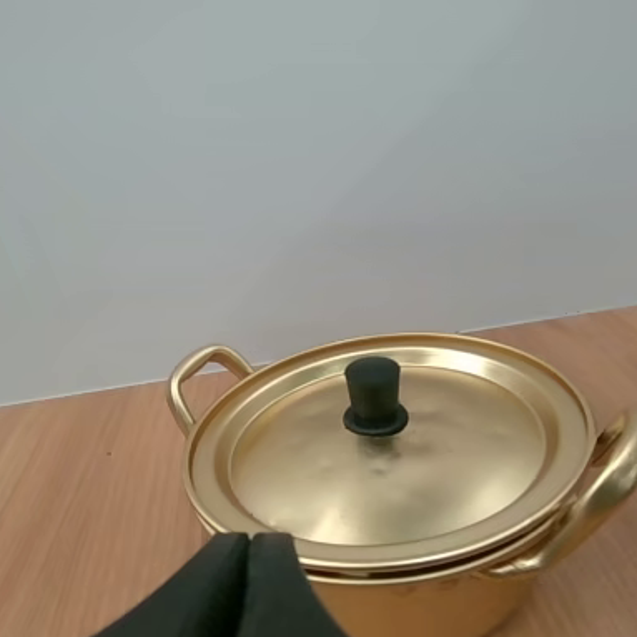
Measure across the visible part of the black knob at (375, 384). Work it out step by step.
Real size ≈ 3.3 cm
Edges: (375, 356), (375, 436)
Size in the image = 436 − 356 = 80 px
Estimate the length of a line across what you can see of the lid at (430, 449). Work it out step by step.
Real size ≈ 16.1 cm
Edges: (187, 466), (592, 439)
Size in the image = √((592 − 187)² + (466 − 439)²) = 406 px
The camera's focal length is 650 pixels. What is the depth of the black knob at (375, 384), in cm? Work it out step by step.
Depth = focal length × real size / size in the image = 650 × 3.3 / 80 = 26.8 cm
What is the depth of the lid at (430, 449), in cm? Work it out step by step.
Depth = focal length × real size / size in the image = 650 × 16.1 / 406 = 25.8 cm
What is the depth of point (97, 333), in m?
0.478
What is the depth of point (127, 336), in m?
0.481
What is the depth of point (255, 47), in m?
0.391
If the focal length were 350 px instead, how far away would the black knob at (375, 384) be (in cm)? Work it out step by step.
Depth = focal length × real size / size in the image = 350 × 3.3 / 80 = 14.4 cm
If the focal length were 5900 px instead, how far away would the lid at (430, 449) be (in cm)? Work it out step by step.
Depth = focal length × real size / size in the image = 5900 × 16.1 / 406 = 234.0 cm
